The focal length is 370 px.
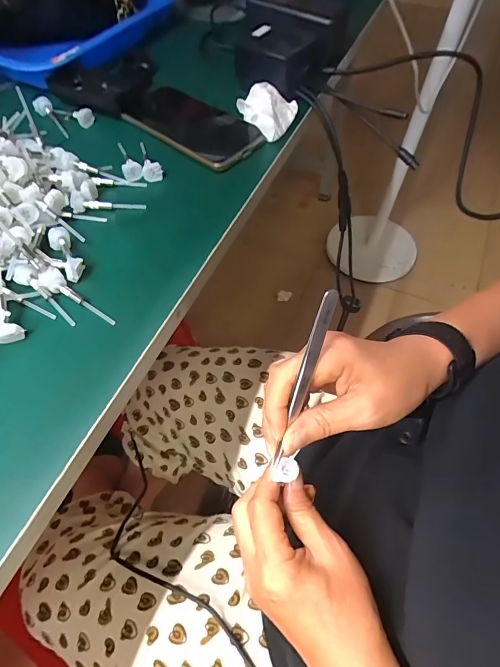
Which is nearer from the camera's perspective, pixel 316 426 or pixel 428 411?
pixel 316 426

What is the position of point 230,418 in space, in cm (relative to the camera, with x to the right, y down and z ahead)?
(-2.5, 10.9, 48.5)

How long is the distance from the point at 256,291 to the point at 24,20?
0.834 metres

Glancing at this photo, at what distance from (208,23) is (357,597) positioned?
0.650 meters

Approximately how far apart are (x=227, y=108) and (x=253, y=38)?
0.278 ft

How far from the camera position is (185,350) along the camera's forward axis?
0.569 meters

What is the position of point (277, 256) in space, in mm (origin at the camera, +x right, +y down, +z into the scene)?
(88, -244, 1190)

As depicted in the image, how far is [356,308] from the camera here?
23.19 inches

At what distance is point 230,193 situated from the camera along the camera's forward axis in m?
0.374

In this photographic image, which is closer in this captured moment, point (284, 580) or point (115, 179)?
point (284, 580)

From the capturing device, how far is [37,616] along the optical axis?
409mm

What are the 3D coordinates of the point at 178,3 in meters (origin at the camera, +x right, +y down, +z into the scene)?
(-0.102, -0.472, 0.536)

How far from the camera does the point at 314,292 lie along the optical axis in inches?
50.31

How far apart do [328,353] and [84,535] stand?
42.0cm

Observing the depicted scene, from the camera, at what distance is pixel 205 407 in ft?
1.646

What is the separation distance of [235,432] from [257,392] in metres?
0.058

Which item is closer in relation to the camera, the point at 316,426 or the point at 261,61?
the point at 316,426

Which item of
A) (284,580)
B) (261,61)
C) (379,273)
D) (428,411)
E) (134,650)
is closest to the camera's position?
(284,580)

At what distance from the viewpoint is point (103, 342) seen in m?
0.285

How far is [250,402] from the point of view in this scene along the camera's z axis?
48.5cm

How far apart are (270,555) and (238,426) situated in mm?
255

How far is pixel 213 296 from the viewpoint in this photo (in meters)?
1.122

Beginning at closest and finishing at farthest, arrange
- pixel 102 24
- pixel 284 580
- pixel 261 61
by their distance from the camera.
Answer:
1. pixel 284 580
2. pixel 261 61
3. pixel 102 24
